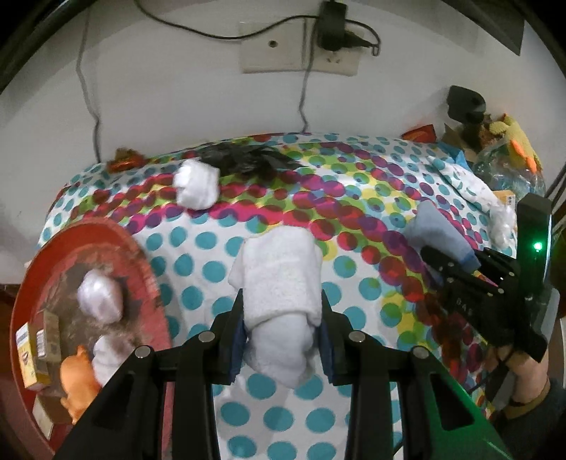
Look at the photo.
depth margin the red basket located at x=136, y=250 over the rolled white sock located at x=279, y=280 (centimeters) ... 7.2
the red basket located at x=136, y=250 → the rolled white sock located at x=279, y=280 length (centimeters) ... 15.4
the spot at pixel x=363, y=239 vs the spot at pixel x=213, y=112 nearer ... spot at pixel x=363, y=239
depth reading for the crumpled black plastic bag located at x=248, y=161 (centimeters) ... 23.7
